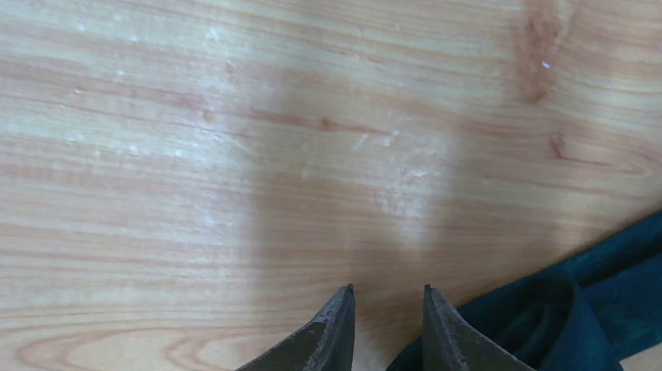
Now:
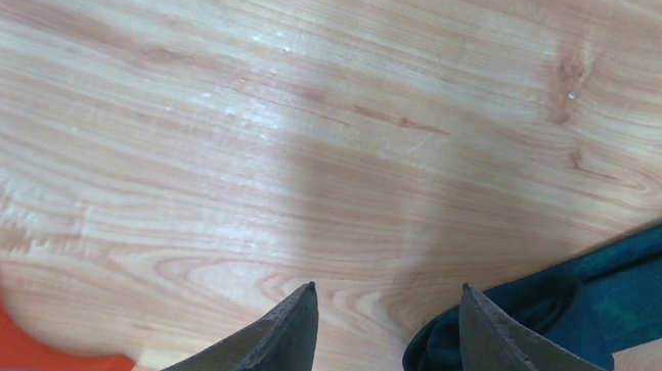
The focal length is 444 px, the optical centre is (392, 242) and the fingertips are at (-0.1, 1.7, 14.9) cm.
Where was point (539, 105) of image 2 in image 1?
[505, 81]
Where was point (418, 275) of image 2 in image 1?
[374, 314]
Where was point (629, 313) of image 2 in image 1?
[636, 318]
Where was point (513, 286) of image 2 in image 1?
[491, 297]
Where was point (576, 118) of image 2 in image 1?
[554, 92]
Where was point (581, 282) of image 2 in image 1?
[578, 286]
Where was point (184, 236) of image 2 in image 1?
[48, 311]
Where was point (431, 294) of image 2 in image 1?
[391, 334]
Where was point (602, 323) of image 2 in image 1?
[606, 332]
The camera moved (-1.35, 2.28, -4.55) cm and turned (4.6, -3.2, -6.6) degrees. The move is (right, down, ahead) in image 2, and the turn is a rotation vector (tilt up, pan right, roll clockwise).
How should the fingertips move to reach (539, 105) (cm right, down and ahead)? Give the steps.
Match in image 1: (505, 81)
Lens distortion: small
With the camera's turn undone = (505, 81) rotated by (-4.6, 3.2, 6.6) degrees = (544, 133)
Parallax in y = 133 - 105 = 28 px
Pixels from centre = 133 - 242 = -109 px
Depth = (focal length * move down - pixels from centre * move ahead) / parallax = (444 * 2.28 - (-109) * (-4.55)) / 28 = (1012.32 - 495.95) / 28 = 516.37 / 28 = 18.4 cm
Right of the camera = (x - centre x) * depth / focal length = (539 - 392) * 18.4 / 444 = 6.1 cm
Down from the camera = (y - centre y) * depth / focal length = (105 - 242) * 18.4 / 444 = -5.7 cm
Offset = (right, down, depth) - fingertips = (6.1, -5.7, 18.4) - (-0.1, 1.7, 14.9) = (6.2, -7.4, 3.5) cm
If I closed now, would that point be between the fingertips? no
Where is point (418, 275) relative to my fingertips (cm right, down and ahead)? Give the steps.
Match in image 1: (374, 314)
Lens distortion: small
With the camera's turn undone = (374, 314) rotated by (-4.6, 3.2, 6.6) degrees = (388, 350)
Parallax in y = 350 - 275 = 75 px
Pixels from centre = 350 - 242 = 108 px
Depth = (focal length * move down - pixels from centre * move ahead) / parallax = (444 * 2.28 - 108 * (-4.55)) / 75 = (1012.32 - (-491.4)) / 75 = 1503.72 / 75 = 20.0 cm
Right of the camera = (x - centre x) * depth / focal length = (418 - 392) * 20.0 / 444 = 1.2 cm
Down from the camera = (y - centre y) * depth / focal length = (275 - 242) * 20.0 / 444 = 1.5 cm
Offset = (right, down, depth) - fingertips = (1.2, 1.5, 20.0) - (-0.1, 1.7, 14.9) = (1.3, -0.2, 5.1) cm
If I closed now, would that point be between the fingertips? no
